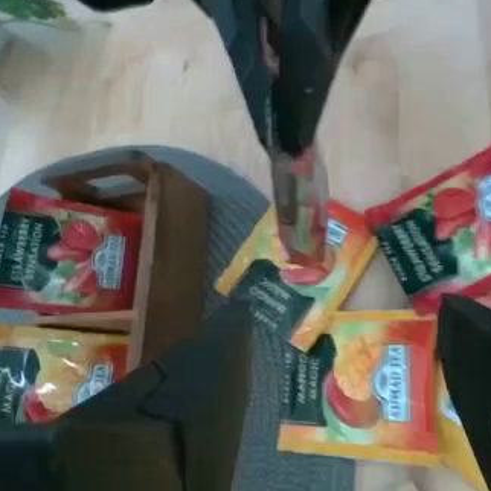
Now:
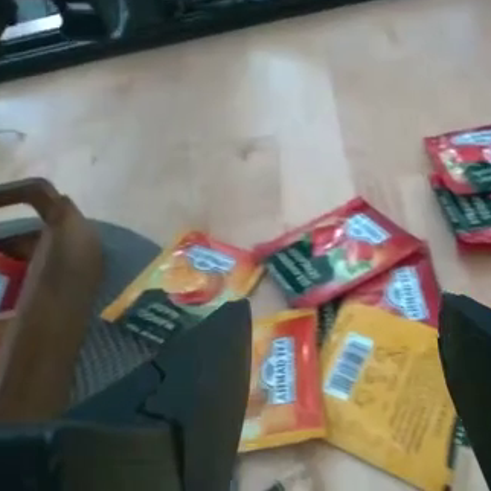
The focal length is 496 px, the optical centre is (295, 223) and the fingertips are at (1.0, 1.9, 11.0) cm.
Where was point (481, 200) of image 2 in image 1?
out of view
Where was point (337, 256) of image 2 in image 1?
[464, 244]
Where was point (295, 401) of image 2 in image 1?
[409, 421]
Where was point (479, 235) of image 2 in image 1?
out of view
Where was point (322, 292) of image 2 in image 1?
[444, 290]
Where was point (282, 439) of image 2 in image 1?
[395, 457]
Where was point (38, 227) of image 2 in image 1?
[142, 191]
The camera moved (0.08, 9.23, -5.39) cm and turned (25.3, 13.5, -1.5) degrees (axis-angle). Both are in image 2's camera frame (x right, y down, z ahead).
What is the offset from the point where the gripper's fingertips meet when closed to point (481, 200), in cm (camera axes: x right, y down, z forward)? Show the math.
In image 1: out of view, so can't triangulate
Depth by eye ≈ 27.1 cm
Right of the camera = (x - centre x) × depth / focal length = (481 - 295) × 27.1 / 496 = 10.2 cm
Down from the camera = (y - centre y) × depth / focal length = (200 - 223) × 27.1 / 496 = -1.3 cm
From the fingertips = (right, down, depth) - fingertips = (10.2, -1.3, 27.1) - (1.0, 1.9, 11.0) = (9.2, -3.2, 16.1) cm
Between the fingers? no
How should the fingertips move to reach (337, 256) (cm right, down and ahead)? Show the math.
In image 1: (464, 244)
Lens distortion: small
Corrected for the turn = (464, 244) rotated by (-25.3, -13.5, 1.5) degrees = (349, 480)
Shift in y = 480 - 256 = 224 px
Pixels from centre = 480 - 223 = 257 px
Depth = (focal length × move down - pixels from centre × move ahead) / shift = (496 × 9.23 - 257 × (-5.39)) / 224 = (4578.08 - (-1385.23)) / 224 = 5963.31 / 224 = 26.6 cm
Right of the camera = (x - centre x) × depth / focal length = (337 - 295) × 26.6 / 496 = 2.3 cm
Down from the camera = (y - centre y) × depth / focal length = (256 - 223) × 26.6 / 496 = 1.8 cm
From the fingertips = (right, down, depth) - fingertips = (2.3, 1.8, 26.6) - (1.0, 1.9, 11.0) = (1.3, -0.1, 15.6) cm
Between the fingers? no
